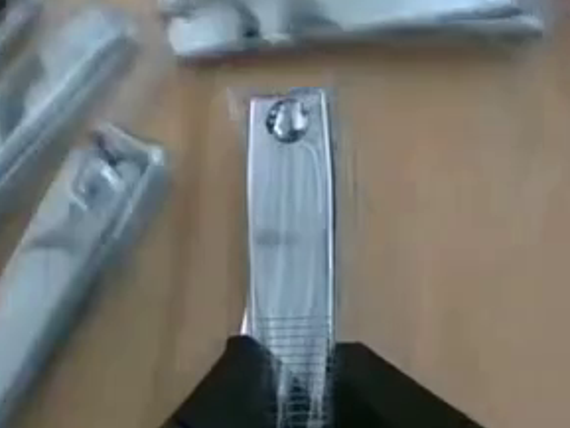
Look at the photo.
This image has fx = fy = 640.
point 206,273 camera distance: 12 cm
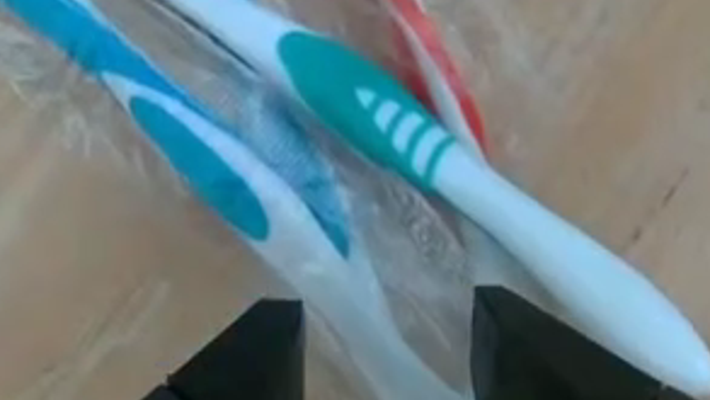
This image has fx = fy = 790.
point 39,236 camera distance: 13 cm
